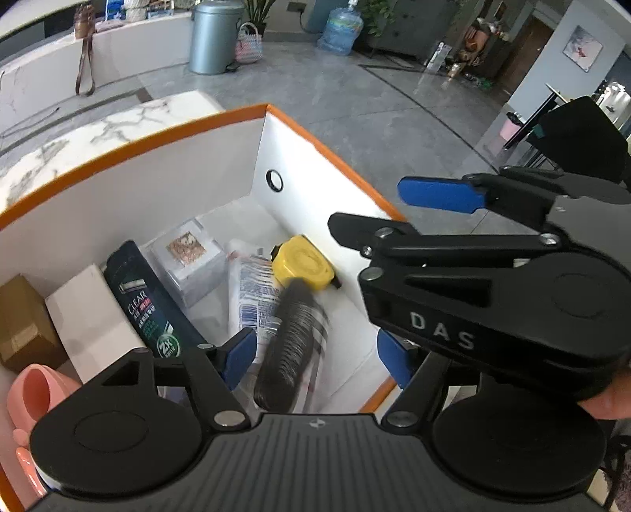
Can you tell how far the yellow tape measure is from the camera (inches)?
9.6

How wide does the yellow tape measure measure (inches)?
1.9

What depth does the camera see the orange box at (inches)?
6.2

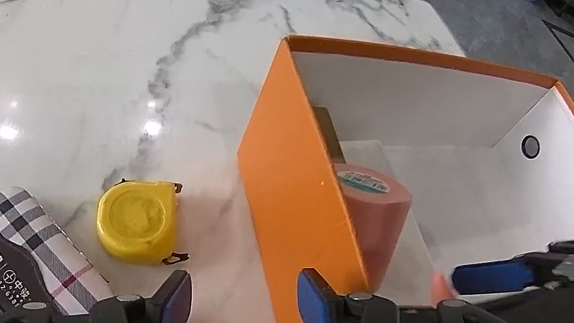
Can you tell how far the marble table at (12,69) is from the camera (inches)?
12.6

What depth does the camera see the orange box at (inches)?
9.2

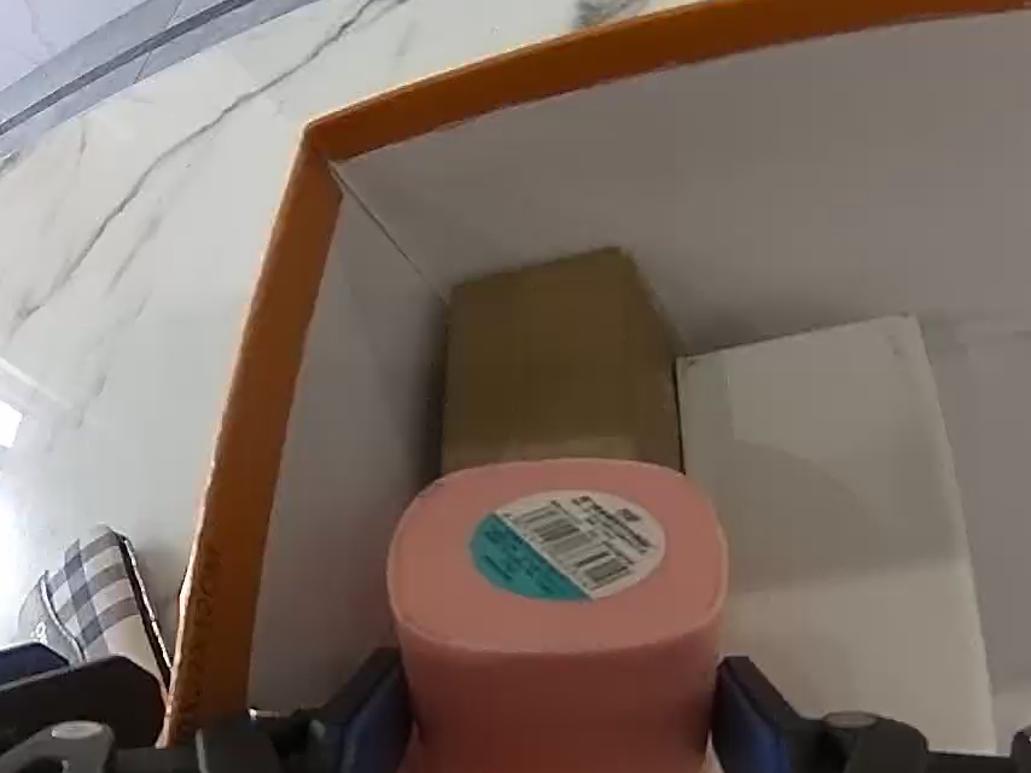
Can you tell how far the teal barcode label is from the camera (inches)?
5.3

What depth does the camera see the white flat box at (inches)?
7.4

